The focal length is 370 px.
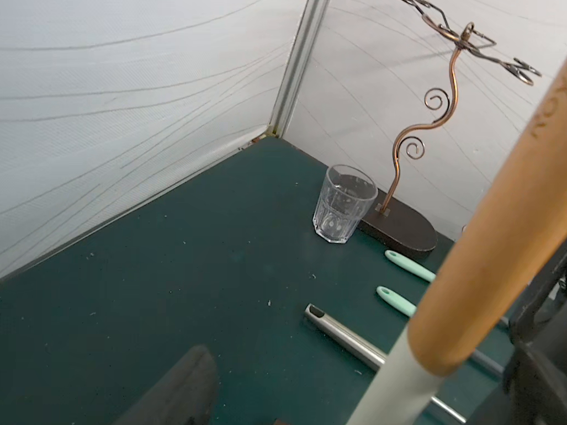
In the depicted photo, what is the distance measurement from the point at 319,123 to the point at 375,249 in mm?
291

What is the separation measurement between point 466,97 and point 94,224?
0.584 m

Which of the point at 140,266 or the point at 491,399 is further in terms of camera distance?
the point at 140,266

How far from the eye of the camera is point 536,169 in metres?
0.063

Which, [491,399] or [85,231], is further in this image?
[85,231]

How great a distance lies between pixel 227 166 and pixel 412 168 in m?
0.349

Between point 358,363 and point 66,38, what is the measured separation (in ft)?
1.330

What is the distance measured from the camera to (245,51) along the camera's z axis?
0.563 metres

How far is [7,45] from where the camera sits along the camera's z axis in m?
0.304

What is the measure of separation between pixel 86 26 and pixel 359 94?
1.541ft

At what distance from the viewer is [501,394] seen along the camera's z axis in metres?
0.095

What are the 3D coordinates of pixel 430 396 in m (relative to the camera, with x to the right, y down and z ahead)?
(0.037, 0.043, 0.094)

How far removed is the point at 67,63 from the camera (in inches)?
13.75

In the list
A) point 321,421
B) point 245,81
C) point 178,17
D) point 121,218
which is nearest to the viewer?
point 321,421

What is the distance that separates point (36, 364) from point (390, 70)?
59.4 cm

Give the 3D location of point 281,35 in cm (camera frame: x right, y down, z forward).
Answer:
(-0.1, -28.6, 62.1)

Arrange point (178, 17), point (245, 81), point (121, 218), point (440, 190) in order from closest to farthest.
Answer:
point (178, 17), point (121, 218), point (245, 81), point (440, 190)

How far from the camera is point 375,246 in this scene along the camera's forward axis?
1.939 feet

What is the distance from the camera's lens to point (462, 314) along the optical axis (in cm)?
7.9

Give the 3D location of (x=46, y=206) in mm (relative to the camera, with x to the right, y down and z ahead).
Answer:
(-222, -10, 422)

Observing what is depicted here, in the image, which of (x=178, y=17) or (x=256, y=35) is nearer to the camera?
(x=178, y=17)

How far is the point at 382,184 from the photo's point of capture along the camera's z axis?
2.444ft

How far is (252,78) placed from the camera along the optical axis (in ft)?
2.031
